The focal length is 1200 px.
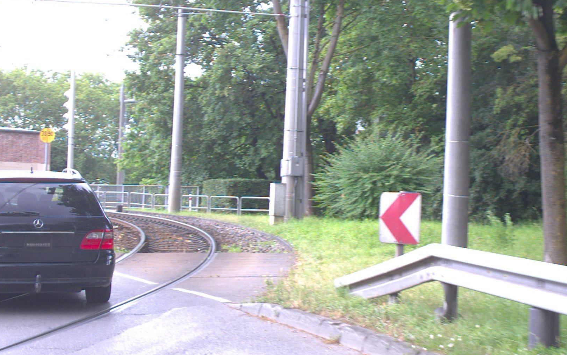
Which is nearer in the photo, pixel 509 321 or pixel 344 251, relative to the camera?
pixel 509 321

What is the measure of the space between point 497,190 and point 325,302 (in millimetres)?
26237

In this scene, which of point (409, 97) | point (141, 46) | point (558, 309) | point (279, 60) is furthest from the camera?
point (141, 46)

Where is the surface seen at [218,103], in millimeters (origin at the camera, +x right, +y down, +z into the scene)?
(-2795, -3178, 51593)

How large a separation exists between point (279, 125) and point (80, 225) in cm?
3830

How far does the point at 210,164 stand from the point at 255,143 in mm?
4561

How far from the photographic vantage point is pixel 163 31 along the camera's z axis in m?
52.6

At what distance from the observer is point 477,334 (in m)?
9.16

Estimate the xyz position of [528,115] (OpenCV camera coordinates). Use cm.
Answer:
(746, -187, 3662)

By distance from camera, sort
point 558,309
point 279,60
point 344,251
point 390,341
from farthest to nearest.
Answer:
point 279,60
point 344,251
point 390,341
point 558,309

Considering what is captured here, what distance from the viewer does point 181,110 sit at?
5050 cm

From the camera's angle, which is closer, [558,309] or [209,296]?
[558,309]

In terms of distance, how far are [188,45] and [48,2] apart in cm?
1839

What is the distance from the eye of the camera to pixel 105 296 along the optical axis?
502 inches

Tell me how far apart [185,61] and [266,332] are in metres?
38.6

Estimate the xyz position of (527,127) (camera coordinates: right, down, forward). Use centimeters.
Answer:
(743, -152, 3657)

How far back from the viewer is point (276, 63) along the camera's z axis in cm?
4883

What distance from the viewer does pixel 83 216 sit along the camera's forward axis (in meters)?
11.8

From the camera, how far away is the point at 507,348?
8.47 meters

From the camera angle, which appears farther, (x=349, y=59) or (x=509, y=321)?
(x=349, y=59)

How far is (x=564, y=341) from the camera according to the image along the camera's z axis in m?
8.08

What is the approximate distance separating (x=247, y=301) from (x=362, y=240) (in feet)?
33.8

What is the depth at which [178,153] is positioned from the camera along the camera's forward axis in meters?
51.4
